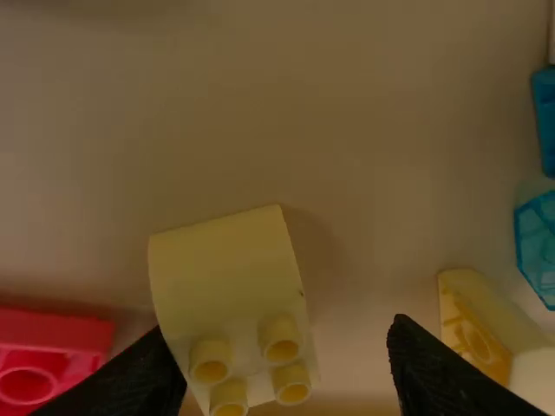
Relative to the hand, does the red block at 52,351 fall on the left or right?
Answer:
Left, that's it.
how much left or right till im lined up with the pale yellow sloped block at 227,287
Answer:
Best guess: 0.5 in left.
